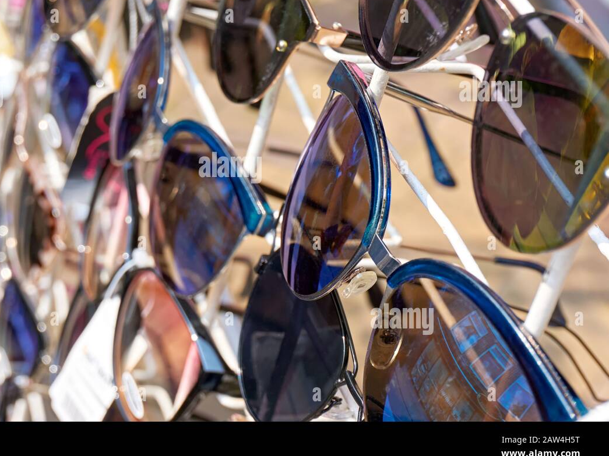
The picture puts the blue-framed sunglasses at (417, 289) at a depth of 28.1 centimetres.
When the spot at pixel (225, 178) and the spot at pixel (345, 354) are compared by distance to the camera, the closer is the spot at pixel (345, 354).
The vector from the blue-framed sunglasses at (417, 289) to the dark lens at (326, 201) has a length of 4.0 centimetres.
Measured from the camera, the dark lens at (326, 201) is 30.7 centimetres away.
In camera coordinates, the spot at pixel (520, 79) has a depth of 26.9 centimetres.
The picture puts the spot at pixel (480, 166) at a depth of 28.4 centimetres.
